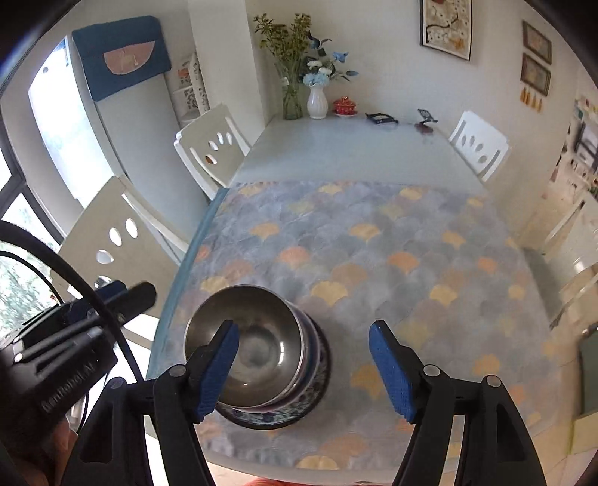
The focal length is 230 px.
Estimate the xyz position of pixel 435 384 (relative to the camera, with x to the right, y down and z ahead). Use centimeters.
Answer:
(4.9, 4.3, 6.5)

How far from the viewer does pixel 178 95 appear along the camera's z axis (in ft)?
2.757

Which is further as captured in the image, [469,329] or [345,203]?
[345,203]

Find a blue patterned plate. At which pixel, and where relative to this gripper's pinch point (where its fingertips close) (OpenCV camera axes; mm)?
(284, 415), offset (-20, 144, 105)

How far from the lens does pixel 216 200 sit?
1.723 ft

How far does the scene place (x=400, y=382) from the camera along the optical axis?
7.7 cm

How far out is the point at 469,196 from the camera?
481 mm

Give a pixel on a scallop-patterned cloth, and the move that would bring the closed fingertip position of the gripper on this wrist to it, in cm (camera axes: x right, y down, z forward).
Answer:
(374, 262), offset (12.6, -4.1, 25.5)

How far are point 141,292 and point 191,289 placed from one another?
0.274m

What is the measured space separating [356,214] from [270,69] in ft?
2.712

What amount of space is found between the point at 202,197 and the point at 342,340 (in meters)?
1.424

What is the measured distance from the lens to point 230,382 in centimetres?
20.3

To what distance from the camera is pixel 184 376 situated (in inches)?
2.85

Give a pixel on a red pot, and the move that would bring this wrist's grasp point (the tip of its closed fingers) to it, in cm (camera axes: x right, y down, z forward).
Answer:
(346, 105), offset (19.9, -73.6, 69.0)

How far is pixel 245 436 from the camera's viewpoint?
0.237 meters

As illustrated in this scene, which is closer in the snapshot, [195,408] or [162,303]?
[195,408]

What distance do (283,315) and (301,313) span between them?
20 millimetres

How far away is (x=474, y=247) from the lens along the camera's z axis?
384mm

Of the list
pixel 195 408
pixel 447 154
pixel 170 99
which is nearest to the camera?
pixel 195 408

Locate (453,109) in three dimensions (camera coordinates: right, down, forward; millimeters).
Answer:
(732, -743, 729)
